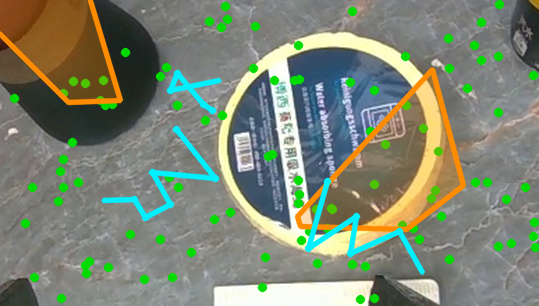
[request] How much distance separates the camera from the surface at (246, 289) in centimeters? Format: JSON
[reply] {"estimate_cm": 31.7}
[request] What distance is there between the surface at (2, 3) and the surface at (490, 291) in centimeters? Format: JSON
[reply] {"estimate_cm": 26.1}
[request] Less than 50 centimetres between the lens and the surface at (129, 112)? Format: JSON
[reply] {"estimate": true}
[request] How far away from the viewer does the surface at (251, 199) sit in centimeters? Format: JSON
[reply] {"estimate_cm": 29.4}
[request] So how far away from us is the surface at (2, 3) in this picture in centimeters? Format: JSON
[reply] {"estimate_cm": 26.1}
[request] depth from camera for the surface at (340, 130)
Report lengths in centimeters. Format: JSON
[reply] {"estimate_cm": 29.5}
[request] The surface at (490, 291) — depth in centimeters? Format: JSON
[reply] {"estimate_cm": 29.3}
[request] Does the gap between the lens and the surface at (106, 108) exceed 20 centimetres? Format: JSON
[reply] {"estimate": true}
